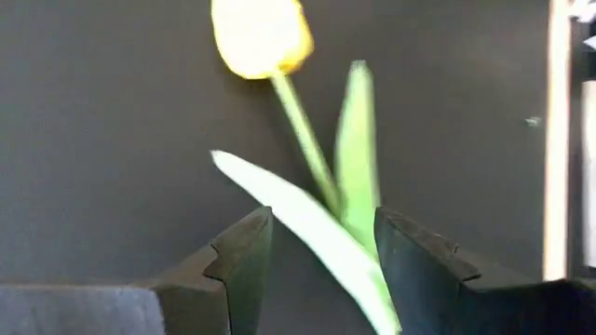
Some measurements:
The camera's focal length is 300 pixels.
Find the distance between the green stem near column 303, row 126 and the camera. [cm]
Approximately 13.9 centimetres.
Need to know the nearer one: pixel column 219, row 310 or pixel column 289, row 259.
Pretty sure it's pixel column 219, row 310.
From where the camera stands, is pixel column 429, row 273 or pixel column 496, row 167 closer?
That would be pixel column 429, row 273.
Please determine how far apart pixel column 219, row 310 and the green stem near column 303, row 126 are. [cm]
My estimate is 9.8 centimetres.
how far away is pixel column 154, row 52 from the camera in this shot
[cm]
Roughly 12.9 centimetres from the viewpoint.
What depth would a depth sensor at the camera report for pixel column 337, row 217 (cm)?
Its depth is about 14.1 centimetres.
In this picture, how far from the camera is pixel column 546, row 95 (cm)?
Maybe 21.8 centimetres.
